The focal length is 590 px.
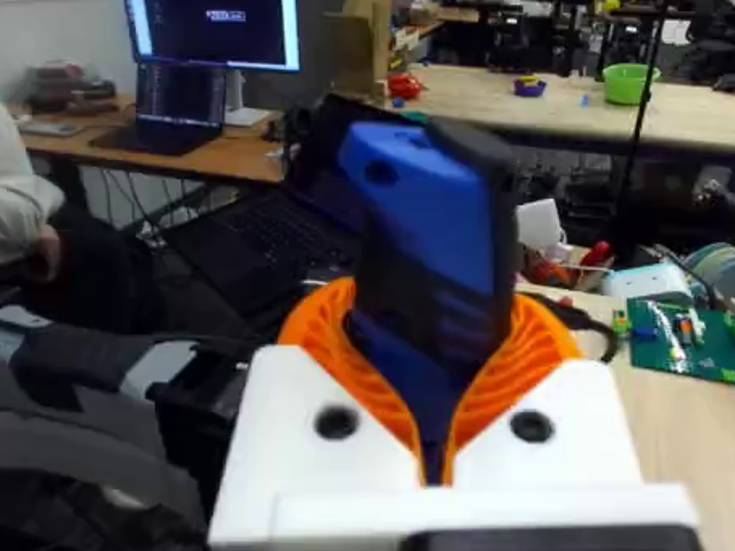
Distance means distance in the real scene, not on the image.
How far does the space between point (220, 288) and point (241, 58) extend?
3.781 feet

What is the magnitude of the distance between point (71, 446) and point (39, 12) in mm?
2418

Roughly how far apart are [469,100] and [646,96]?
692 mm

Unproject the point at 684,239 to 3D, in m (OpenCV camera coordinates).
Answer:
(1.135, -0.128, 2.034)

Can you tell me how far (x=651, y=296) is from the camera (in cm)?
88.3

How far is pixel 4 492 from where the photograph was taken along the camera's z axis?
1.686 meters

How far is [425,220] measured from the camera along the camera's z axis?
5.91 inches

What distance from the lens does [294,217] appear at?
3.544 feet

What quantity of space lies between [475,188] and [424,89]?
237.8cm

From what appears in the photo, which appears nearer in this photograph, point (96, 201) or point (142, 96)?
point (142, 96)

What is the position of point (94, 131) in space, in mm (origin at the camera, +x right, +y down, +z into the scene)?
(-858, -456, 1935)

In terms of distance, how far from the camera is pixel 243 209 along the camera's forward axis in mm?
1134

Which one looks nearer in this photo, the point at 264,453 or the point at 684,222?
the point at 264,453

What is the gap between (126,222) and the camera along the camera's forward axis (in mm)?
2953

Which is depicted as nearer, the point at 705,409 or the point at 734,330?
the point at 705,409

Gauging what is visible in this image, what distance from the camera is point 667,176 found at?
230.4cm

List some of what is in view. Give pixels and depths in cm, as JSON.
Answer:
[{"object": "screwdriver", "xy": [432, 228], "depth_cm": 15.1}]

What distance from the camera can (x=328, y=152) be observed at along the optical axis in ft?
3.715
